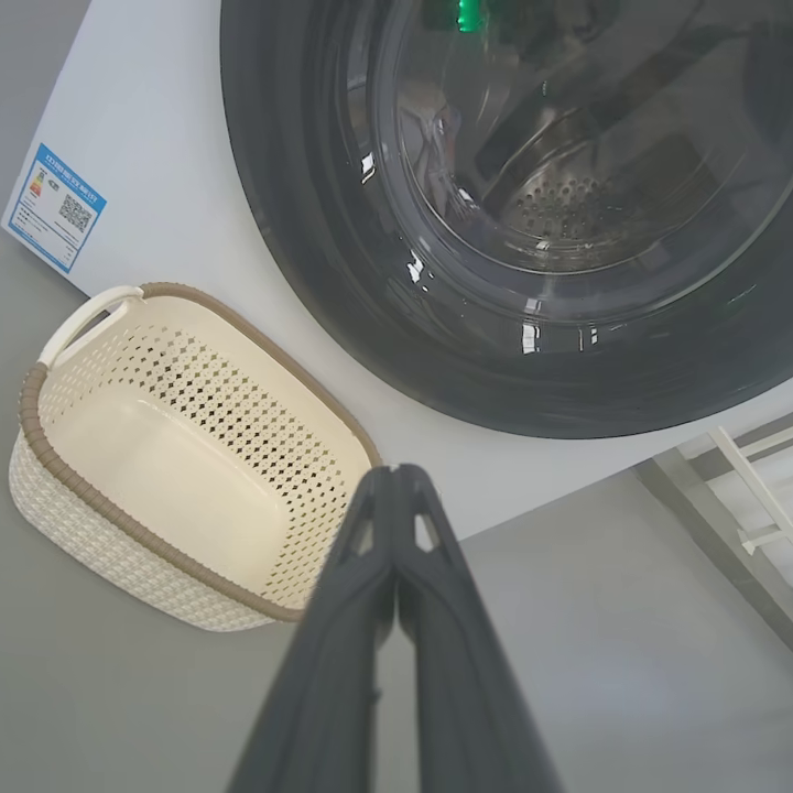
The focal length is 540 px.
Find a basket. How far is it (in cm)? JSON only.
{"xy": [193, 458], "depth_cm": 52.7}
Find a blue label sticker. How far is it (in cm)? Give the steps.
Pixel: (61, 205)
Endpoints: (21, 190), (91, 228)
Apparent size = √((91 − 21)² + (228 − 190)²) = 80 px
Physical size ≈ 6.7 cm
Depth = focal length × physical size / apparent size = 540 × 6.7 / 80 = 45.2 cm
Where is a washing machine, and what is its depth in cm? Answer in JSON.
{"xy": [589, 221], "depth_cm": 40.3}
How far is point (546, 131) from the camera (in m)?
0.38
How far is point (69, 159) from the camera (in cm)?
41.6
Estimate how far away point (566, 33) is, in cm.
33.6
